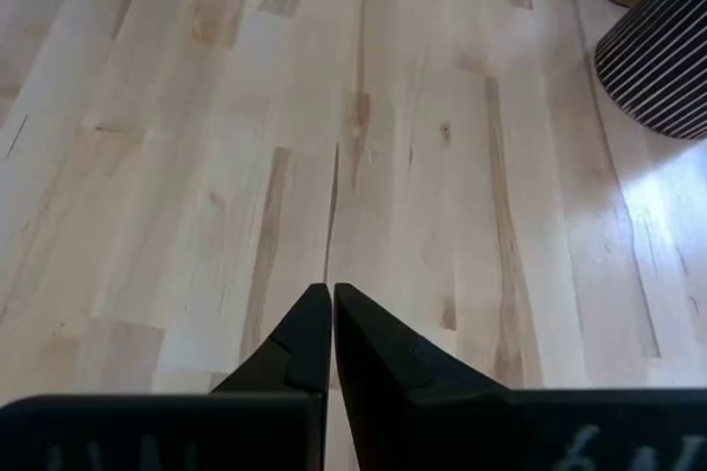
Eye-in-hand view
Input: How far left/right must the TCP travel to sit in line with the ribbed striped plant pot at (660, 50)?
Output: right 10.5in
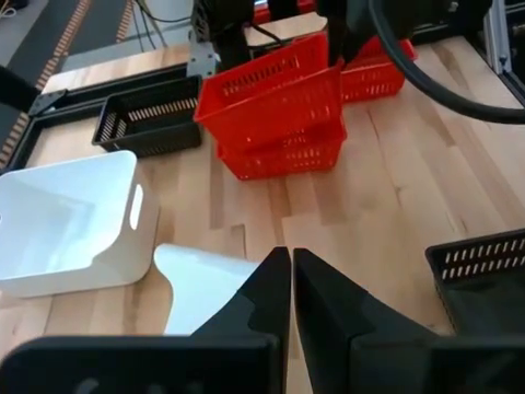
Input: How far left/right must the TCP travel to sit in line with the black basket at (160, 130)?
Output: left 5.7in
